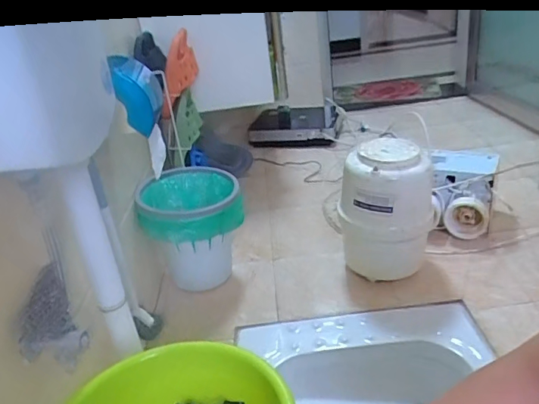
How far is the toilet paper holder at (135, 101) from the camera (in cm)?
95.8
